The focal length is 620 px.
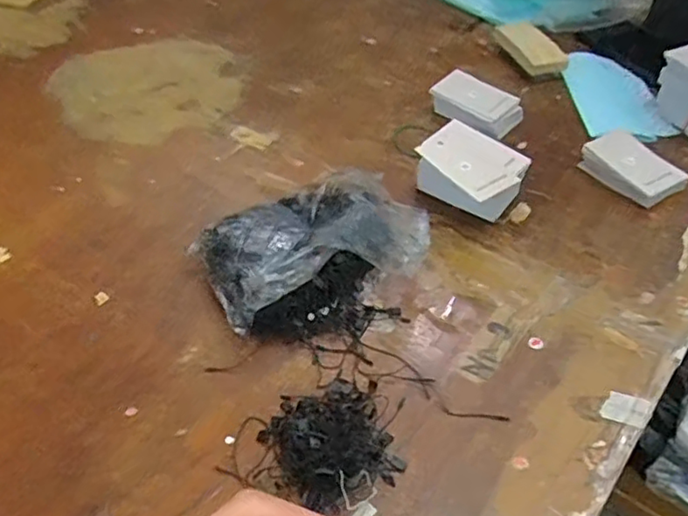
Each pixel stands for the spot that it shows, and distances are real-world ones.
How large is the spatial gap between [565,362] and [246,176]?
1.092ft

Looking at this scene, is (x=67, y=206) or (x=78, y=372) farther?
(x=67, y=206)

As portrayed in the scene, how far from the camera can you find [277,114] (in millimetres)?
661

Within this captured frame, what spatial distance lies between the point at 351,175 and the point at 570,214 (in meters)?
0.20

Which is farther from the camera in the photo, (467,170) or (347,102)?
(347,102)

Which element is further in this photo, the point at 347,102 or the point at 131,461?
the point at 347,102

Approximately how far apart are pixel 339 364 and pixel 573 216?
26.6 centimetres

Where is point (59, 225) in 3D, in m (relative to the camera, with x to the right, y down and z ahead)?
(-0.256, -0.029, 0.543)

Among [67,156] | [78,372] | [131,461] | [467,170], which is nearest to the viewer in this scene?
[131,461]

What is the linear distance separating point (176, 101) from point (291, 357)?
364 mm

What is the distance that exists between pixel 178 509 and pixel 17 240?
294mm

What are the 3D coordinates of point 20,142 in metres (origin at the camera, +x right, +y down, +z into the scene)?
(-0.334, -0.120, 0.622)

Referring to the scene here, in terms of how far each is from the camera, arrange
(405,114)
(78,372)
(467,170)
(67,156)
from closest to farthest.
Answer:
(78,372) → (467,170) → (67,156) → (405,114)

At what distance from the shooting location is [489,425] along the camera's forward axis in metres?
0.42

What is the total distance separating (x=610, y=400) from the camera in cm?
43.6

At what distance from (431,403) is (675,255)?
265 mm

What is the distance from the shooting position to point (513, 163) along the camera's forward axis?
535 millimetres

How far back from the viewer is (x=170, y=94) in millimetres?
682

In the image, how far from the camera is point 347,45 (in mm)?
770

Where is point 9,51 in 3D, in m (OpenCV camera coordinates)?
(-0.413, -0.255, 0.742)

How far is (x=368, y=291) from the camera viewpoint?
481 mm

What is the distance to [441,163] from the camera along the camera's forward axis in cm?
52.4

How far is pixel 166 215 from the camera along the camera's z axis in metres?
0.56
